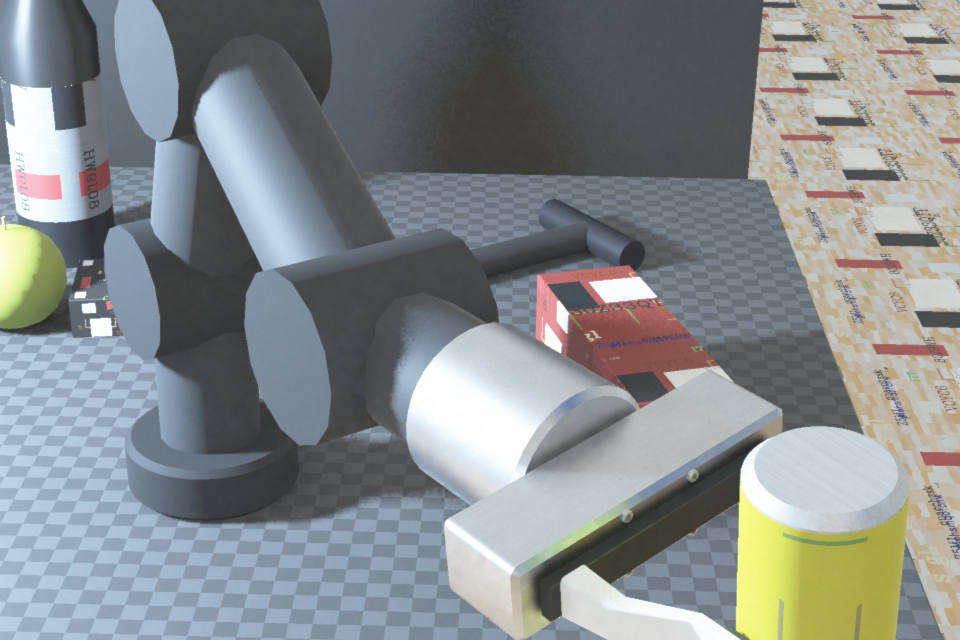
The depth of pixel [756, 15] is 160 cm.
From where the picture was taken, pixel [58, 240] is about 127 cm away.
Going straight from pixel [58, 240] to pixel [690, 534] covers 80 cm.
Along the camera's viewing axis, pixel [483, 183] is 147 cm out.
